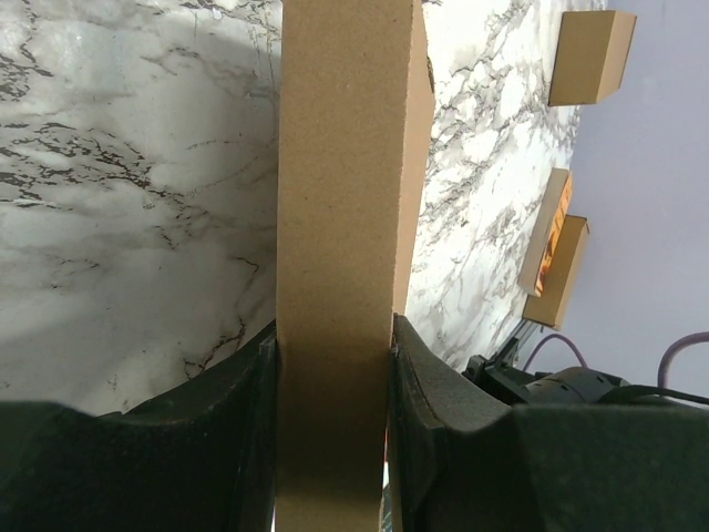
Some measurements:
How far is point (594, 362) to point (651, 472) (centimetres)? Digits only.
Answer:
92.9
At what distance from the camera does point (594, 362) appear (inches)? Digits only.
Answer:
32.9
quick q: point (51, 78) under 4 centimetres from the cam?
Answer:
No
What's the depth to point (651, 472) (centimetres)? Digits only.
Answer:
3.1
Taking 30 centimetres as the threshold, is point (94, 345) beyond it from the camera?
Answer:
No
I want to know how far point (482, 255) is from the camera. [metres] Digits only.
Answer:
0.446
